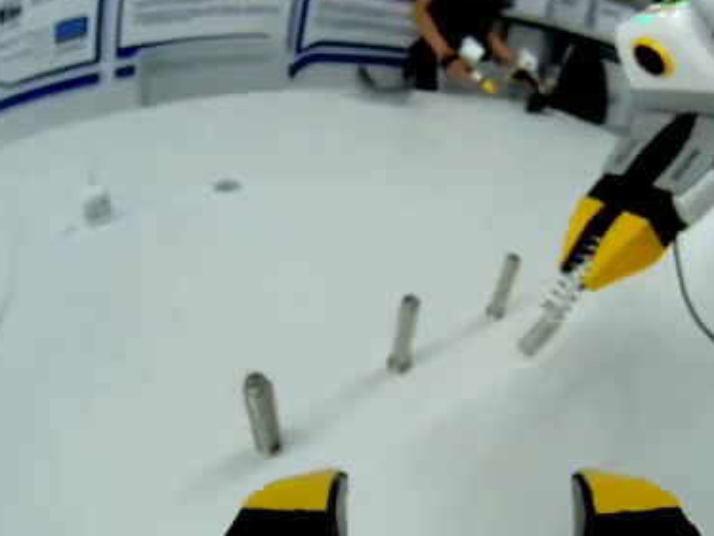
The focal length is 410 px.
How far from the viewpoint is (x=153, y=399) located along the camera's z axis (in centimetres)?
23.1

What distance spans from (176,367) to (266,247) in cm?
16.0

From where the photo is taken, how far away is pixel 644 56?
16.0cm

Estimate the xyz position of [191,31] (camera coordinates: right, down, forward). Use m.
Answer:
(-0.903, -1.167, 1.684)

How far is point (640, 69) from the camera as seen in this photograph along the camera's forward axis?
0.563 feet

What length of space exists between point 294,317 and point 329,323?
0.089 feet

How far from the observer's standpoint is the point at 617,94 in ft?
6.188

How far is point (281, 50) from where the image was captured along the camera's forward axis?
3.305 feet

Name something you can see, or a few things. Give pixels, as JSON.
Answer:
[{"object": "sprung pin", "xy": [546, 325]}]

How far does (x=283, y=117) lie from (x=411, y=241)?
1.697ft

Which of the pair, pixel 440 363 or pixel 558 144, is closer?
pixel 440 363

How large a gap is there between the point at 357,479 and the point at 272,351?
0.111m

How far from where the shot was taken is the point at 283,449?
0.215 metres

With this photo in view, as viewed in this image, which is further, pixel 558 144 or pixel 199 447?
pixel 558 144

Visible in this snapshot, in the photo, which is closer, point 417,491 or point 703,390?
point 417,491

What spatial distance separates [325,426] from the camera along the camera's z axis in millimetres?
231

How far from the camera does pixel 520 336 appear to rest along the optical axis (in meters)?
0.310

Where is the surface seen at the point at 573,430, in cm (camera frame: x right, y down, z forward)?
(14.2, 11.1, 23.0)
